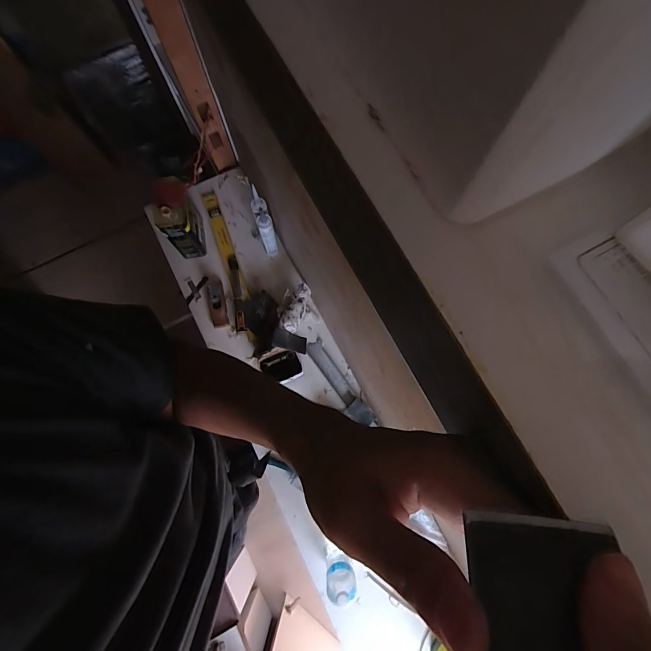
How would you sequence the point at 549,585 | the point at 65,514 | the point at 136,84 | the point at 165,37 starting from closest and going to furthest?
the point at 549,585, the point at 65,514, the point at 165,37, the point at 136,84

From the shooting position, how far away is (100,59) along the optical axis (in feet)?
4.856

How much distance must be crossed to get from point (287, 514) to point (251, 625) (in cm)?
82.7

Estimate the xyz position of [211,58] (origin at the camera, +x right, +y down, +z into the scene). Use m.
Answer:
(-0.256, -0.599, 0.783)

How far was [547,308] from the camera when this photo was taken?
0.135m

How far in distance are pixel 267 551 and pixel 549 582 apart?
73.59 inches

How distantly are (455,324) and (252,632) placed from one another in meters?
1.861

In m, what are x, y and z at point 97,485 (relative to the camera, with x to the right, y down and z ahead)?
(-0.139, 0.097, 0.213)

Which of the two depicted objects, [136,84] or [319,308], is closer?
[319,308]

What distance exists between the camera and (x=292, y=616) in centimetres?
150.4

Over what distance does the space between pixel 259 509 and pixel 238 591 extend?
1.162ft

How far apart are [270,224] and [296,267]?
15.7cm

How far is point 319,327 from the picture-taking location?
3.964ft

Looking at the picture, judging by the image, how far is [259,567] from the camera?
5.353 feet

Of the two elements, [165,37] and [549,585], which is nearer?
[549,585]

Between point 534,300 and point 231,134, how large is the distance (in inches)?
46.94

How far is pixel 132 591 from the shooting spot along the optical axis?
0.691 ft

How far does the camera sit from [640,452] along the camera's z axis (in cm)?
12.3

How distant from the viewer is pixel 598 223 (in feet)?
0.467

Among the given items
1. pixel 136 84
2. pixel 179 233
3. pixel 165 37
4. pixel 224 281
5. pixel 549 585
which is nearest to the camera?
pixel 549 585

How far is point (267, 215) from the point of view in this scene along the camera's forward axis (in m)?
1.065

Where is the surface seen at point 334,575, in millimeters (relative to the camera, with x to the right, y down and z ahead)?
(22, 646, 904)

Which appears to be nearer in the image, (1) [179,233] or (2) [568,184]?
(2) [568,184]
